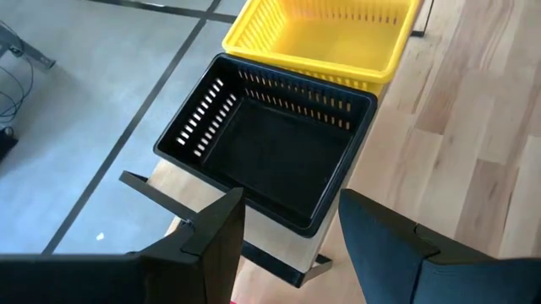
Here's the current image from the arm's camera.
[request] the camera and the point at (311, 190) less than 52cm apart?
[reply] Yep.
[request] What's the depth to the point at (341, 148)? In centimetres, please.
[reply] Maybe 23.8cm.
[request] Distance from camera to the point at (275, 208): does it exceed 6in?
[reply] Yep.
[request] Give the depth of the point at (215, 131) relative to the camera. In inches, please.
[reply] 10.8in from the camera.
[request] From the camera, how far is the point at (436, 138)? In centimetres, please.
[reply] Its depth is about 37.2cm.
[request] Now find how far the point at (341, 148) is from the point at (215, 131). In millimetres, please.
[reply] They're about 124mm apart.
